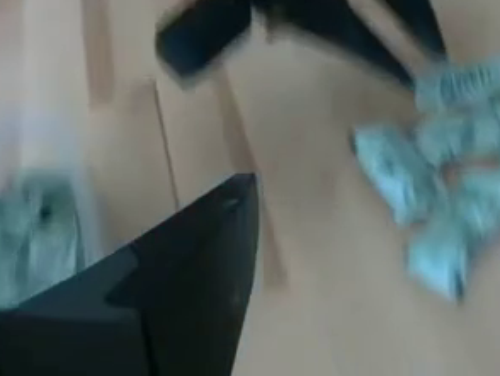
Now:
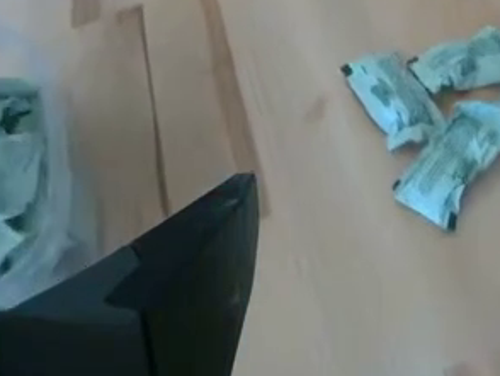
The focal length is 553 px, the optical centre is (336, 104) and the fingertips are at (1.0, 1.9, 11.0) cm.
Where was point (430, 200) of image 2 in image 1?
[438, 267]
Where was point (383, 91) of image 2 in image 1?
[389, 165]
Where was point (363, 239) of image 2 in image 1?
[377, 308]
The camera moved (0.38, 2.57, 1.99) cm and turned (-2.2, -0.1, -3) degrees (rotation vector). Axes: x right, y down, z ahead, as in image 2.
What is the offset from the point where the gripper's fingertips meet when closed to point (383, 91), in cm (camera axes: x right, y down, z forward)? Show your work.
Match in image 1: (389, 165)
Lens distortion: small
Without the rotation = (389, 165) rotated by (2.2, 0.1, 3) degrees = (387, 146)
Parallax in y = 146 - 91 = 55 px
Pixels from centre = 146 - 104 = 42 px
Depth = (focal length * move down - pixels from centre * move ahead) / parallax = (553 * 2.57 - 42 * 1.99) / 55 = (1421.21 - 83.58) / 55 = 1337.63 / 55 = 24.3 cm
Right of the camera = (x - centre x) * depth / focal length = (383 - 336) * 24.3 / 553 = 2.1 cm
Down from the camera = (y - centre y) * depth / focal length = (91 - 104) * 24.3 / 553 = -0.6 cm
From the fingertips = (right, down, depth) - fingertips = (2.1, -0.6, 24.3) - (1.0, 1.9, 11.0) = (1.1, -2.5, 13.3) cm
Between the fingers? no
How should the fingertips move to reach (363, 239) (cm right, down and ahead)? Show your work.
Match in image 1: (377, 308)
Lens distortion: small
Without the rotation = (377, 308) rotated by (2.2, 0.1, 3) degrees = (367, 286)
Parallax in y = 286 - 239 = 47 px
Pixels from centre = 286 - 104 = 182 px
Depth = (focal length * move down - pixels from centre * move ahead) / parallax = (553 * 2.57 - 182 * 1.99) / 47 = (1421.21 - 362.18) / 47 = 1059.03 / 47 = 22.5 cm
Right of the camera = (x - centre x) * depth / focal length = (363 - 336) * 22.5 / 553 = 1.1 cm
Down from the camera = (y - centre y) * depth / focal length = (239 - 104) * 22.5 / 553 = 5.5 cm
From the fingertips = (right, down, depth) - fingertips = (1.1, 5.5, 22.5) - (1.0, 1.9, 11.0) = (0.1, 3.6, 11.5) cm
Between the fingers? no
